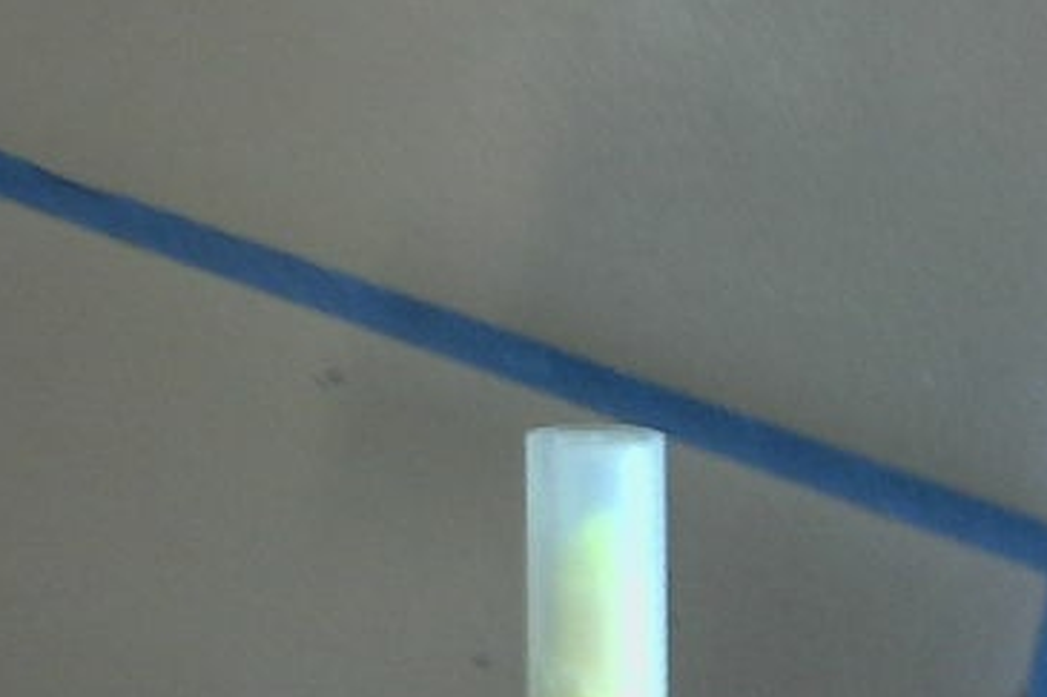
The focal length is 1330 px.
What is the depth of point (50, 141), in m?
0.318
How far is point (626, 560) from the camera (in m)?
0.148
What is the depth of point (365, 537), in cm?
28.8
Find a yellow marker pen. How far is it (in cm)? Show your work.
Location: (595, 477)
Edge pixels: (530, 646), (665, 644)
Apparent size = √((665 - 530)² + (646 - 644)²) = 135 px
Real size ≈ 1.5 cm
Depth = focal length × real size / apparent size = 1330 × 1.5 / 135 = 14.8 cm
